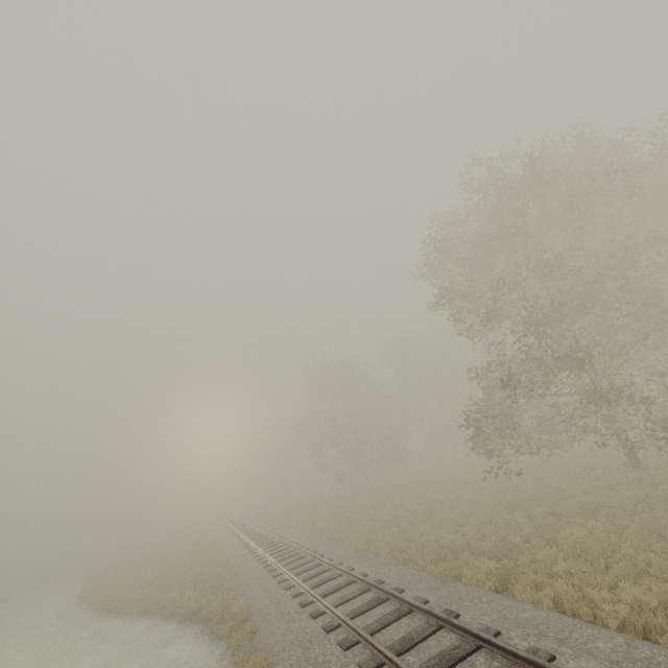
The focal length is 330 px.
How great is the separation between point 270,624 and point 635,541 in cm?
1086

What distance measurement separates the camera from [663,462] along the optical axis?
14.2 meters

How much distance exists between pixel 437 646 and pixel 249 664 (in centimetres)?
460

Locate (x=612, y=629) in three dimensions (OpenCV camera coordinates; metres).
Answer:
(5.26, 5.60, 6.32)

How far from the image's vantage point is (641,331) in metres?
15.8

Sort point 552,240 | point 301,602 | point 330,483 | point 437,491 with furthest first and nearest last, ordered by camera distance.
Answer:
point 330,483
point 437,491
point 552,240
point 301,602

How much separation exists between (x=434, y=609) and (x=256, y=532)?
25.2m

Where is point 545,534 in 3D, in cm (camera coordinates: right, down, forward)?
(687, 653, 1085)

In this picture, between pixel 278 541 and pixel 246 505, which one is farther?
pixel 246 505

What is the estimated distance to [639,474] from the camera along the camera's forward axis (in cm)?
1390

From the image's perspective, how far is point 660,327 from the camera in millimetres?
14438

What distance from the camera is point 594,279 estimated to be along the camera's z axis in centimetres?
1566

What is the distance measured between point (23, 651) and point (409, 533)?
75.5ft

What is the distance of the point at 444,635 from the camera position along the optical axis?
719cm

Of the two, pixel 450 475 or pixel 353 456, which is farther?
pixel 353 456

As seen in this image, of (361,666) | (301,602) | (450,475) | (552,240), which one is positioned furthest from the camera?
(450,475)

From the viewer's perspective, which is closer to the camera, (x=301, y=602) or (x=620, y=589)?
(x=620, y=589)

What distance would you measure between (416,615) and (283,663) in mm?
3539

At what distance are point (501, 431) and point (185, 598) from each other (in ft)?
59.5
